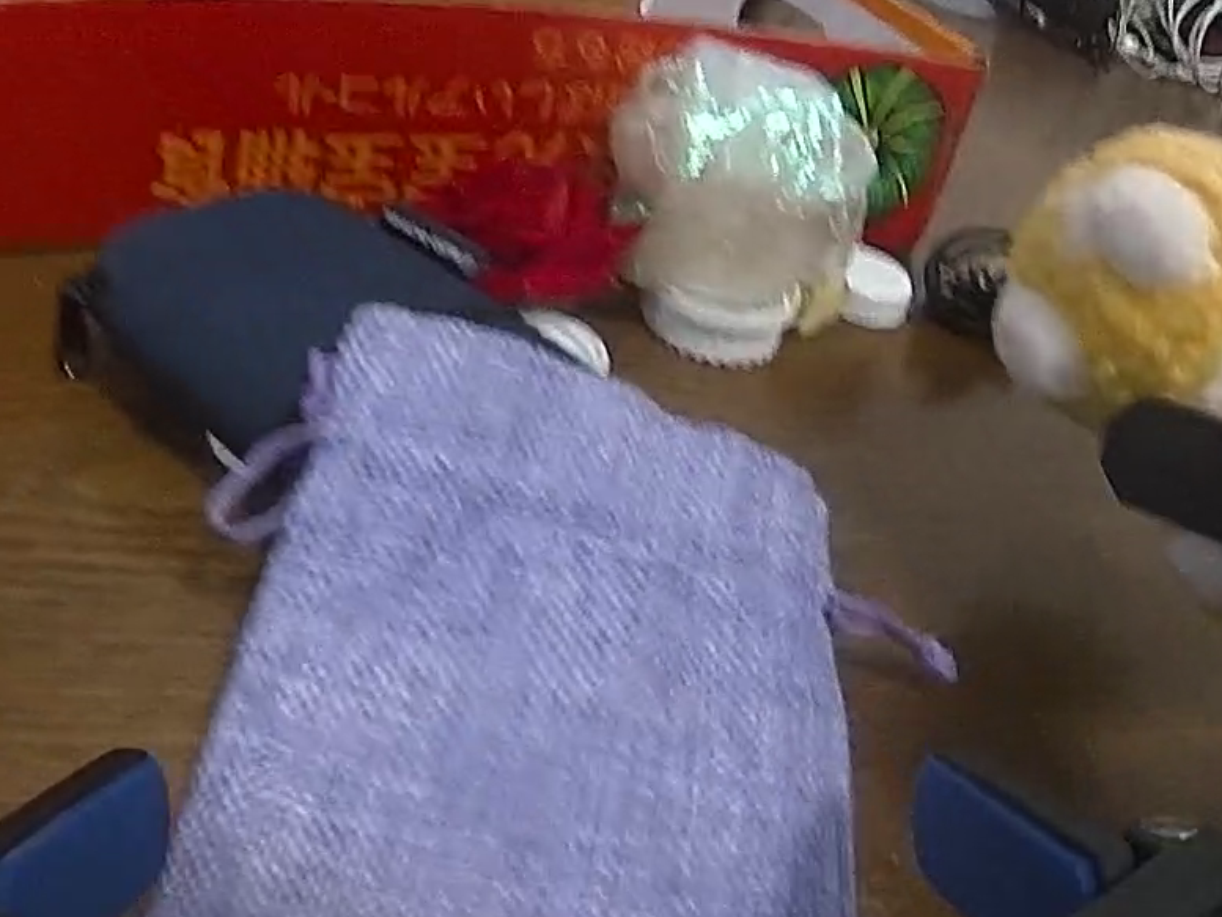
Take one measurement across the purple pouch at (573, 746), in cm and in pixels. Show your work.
Physical span ≈ 9.3 cm
Edge pixels: (226, 685), (848, 796)
Span in the image = sqrt((848 - 226)^2 + (796 - 685)^2) = 632 px
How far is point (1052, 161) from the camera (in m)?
0.501
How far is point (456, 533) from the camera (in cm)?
17.8
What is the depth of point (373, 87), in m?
0.280
